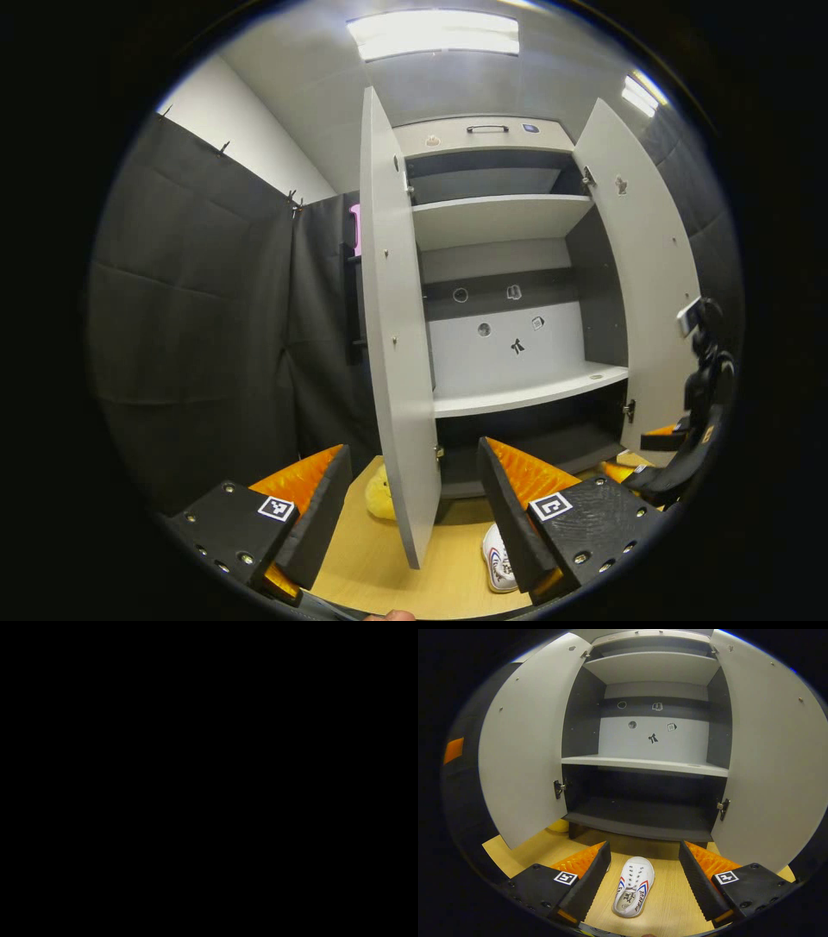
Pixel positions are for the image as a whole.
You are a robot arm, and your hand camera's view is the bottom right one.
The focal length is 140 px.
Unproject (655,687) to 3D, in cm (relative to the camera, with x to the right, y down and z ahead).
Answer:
(12.1, -50.1, 46.6)

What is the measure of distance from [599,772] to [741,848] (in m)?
0.606

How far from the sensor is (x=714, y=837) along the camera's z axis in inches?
10.06

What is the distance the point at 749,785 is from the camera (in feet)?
0.523

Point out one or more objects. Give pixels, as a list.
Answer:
- wooden floor (669, 907)
- shoe cabinet (644, 770)

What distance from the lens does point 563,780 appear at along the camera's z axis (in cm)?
40.0

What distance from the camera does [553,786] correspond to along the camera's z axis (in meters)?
0.359

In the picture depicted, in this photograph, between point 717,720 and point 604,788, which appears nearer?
point 717,720

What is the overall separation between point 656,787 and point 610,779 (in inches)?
8.14

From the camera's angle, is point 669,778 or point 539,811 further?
point 669,778

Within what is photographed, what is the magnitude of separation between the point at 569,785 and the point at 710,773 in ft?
1.351

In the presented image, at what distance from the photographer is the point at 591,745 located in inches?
22.00

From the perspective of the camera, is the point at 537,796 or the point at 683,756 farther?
the point at 683,756

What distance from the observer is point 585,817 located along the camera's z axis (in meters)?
0.395

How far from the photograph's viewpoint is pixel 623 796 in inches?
22.94

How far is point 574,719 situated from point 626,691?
318mm

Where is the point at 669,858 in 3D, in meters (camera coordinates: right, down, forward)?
(0.132, 0.261, 0.340)

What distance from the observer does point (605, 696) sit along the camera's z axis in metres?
0.542
